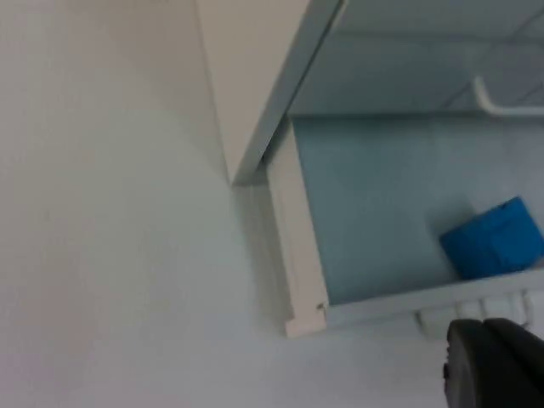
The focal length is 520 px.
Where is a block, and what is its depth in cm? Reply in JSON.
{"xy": [493, 240], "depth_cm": 40.5}
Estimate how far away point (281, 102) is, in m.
0.324
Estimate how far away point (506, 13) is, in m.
0.290
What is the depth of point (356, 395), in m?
0.381
